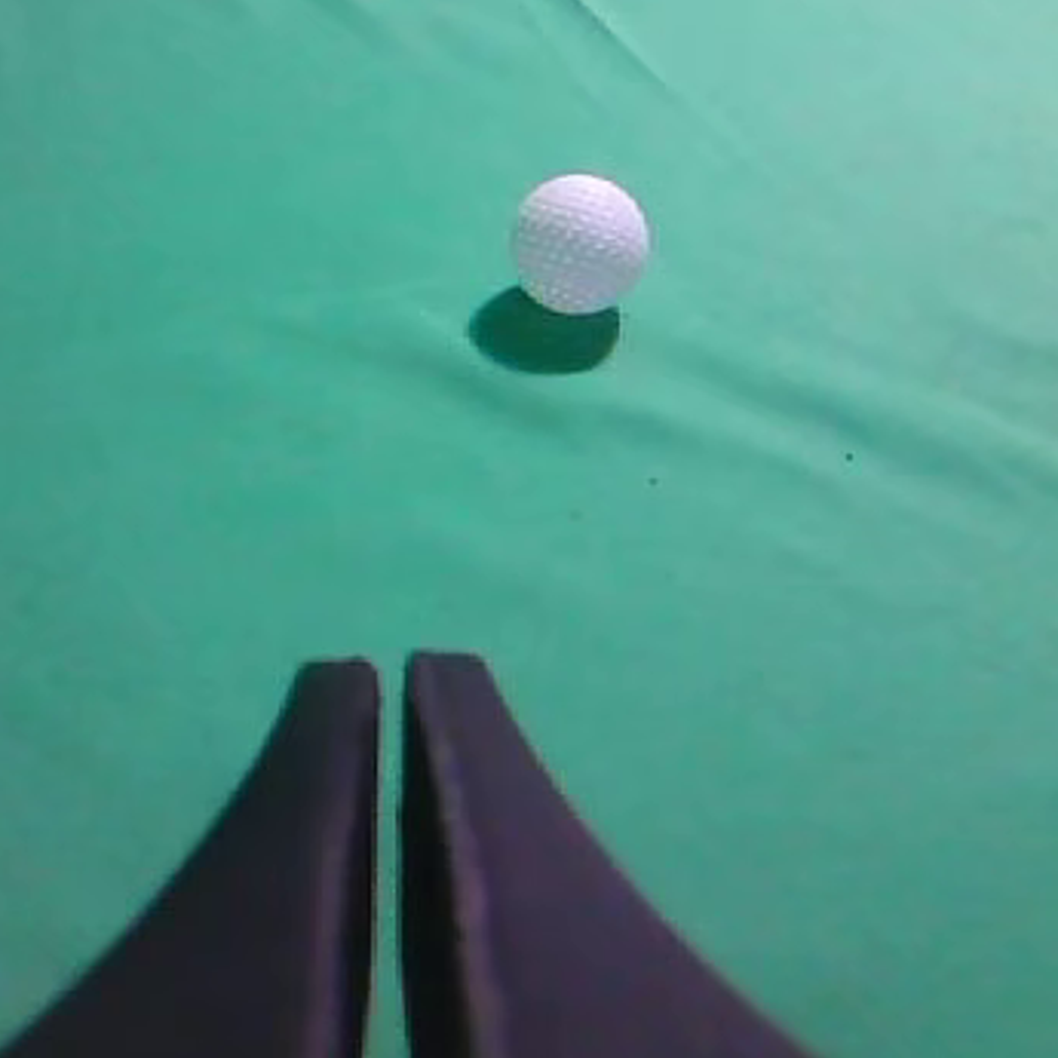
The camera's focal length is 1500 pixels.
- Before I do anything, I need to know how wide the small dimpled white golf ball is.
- ~3.8 cm
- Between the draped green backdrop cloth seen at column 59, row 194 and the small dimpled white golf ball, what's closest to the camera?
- the small dimpled white golf ball
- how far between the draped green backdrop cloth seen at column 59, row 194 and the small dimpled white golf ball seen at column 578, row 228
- ~17.7 cm
